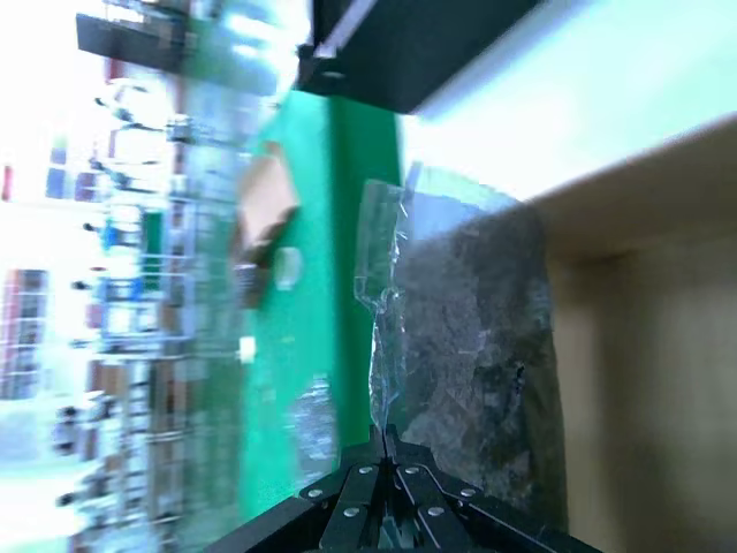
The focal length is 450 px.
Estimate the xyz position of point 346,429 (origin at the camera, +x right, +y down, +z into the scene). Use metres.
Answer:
(-0.033, 0.265, 0.774)

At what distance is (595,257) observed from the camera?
1.160ft

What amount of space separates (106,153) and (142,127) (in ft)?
2.23

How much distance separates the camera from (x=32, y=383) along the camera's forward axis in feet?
19.68

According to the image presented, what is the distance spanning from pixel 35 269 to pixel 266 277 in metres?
6.69

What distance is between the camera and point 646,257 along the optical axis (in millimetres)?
326

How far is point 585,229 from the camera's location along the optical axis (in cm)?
27.8

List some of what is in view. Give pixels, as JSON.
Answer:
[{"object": "wrinkly packaging", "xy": [471, 335]}]

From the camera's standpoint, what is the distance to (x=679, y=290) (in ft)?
1.00

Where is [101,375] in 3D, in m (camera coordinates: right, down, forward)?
(-3.408, 1.302, 5.796)

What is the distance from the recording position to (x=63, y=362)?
244.12 inches

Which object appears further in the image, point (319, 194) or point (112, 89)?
point (112, 89)

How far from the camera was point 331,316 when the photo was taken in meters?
0.83

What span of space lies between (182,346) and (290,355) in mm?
5694

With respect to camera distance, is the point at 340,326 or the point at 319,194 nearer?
the point at 340,326

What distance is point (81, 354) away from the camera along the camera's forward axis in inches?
248.61

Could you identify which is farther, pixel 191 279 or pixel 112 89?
pixel 112 89

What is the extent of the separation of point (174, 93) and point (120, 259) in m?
3.09
